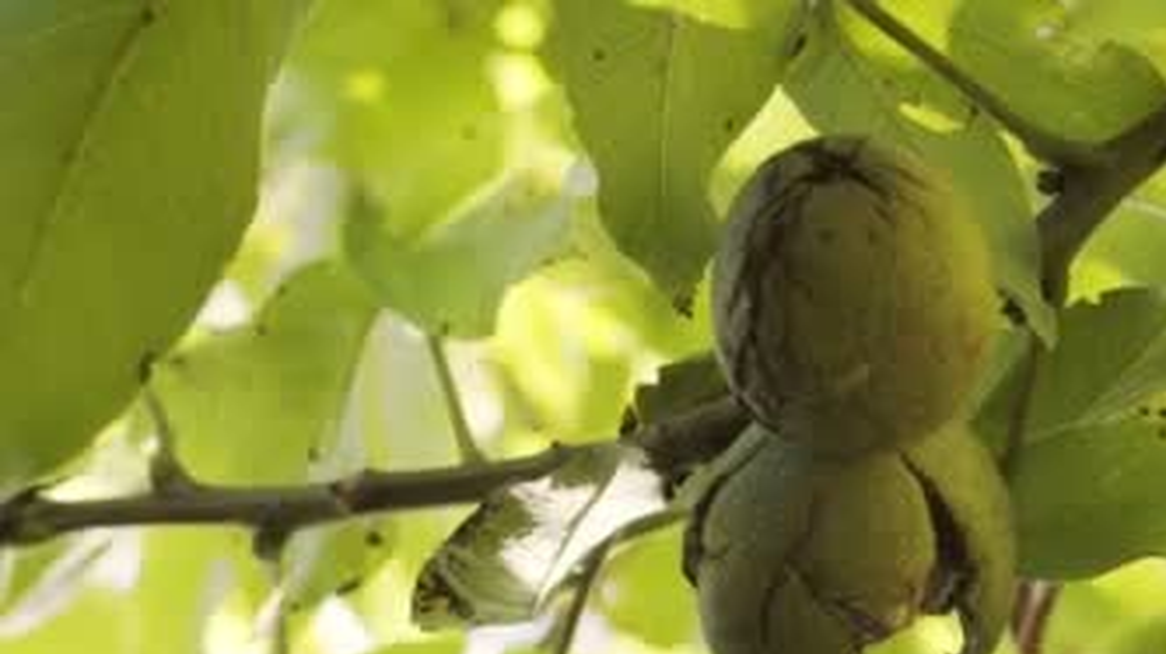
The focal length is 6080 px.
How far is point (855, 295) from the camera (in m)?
0.859
